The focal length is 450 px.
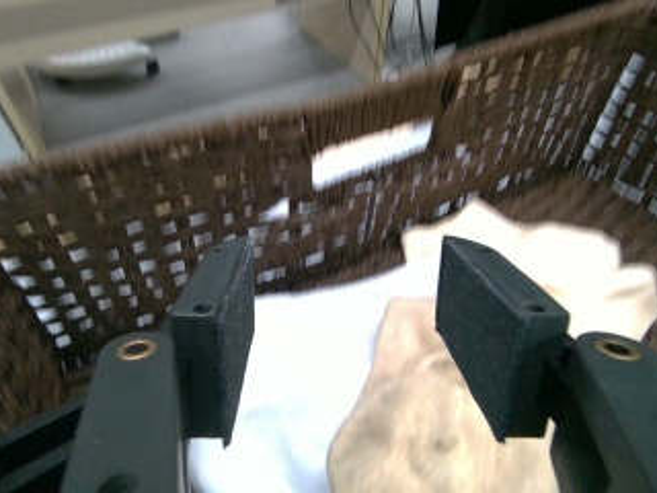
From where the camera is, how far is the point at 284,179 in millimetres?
219

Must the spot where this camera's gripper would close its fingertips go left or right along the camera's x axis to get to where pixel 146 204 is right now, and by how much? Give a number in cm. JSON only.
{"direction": "left", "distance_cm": 8.2}

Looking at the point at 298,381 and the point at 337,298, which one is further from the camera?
the point at 337,298

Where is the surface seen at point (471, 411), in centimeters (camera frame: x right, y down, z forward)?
(5.7, 6.6, 18.1)

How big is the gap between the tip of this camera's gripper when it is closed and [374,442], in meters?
0.078

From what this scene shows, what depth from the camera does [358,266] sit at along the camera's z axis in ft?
0.921

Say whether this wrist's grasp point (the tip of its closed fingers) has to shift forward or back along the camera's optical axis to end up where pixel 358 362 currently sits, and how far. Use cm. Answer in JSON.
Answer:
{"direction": "forward", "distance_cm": 8.6}

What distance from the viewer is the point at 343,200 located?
24.9cm

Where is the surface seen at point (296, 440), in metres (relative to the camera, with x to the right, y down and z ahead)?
(-0.013, 0.080, 0.183)

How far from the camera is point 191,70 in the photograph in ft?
5.707

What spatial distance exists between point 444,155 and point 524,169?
8.4 cm

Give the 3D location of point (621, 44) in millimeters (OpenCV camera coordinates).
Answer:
(179, -124, 284)

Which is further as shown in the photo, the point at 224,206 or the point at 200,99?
the point at 200,99

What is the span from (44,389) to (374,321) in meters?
0.150

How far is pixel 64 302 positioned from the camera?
0.657ft

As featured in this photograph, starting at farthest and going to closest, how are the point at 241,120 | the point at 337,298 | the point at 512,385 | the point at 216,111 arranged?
the point at 216,111
the point at 337,298
the point at 241,120
the point at 512,385

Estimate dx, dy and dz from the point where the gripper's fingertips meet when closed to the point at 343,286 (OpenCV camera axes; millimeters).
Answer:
(6, 16, 149)

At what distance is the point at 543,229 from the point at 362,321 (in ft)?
0.459

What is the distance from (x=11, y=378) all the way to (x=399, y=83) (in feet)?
0.672

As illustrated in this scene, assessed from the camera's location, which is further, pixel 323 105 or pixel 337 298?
pixel 337 298

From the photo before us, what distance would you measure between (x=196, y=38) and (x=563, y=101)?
1985 mm

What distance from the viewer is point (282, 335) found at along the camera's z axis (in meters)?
0.228

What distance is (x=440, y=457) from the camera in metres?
0.163

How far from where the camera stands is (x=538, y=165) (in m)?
0.322

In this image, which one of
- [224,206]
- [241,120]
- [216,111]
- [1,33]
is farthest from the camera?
[216,111]

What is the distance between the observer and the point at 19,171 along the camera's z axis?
15.5 centimetres

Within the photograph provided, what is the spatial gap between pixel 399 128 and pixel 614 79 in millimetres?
171
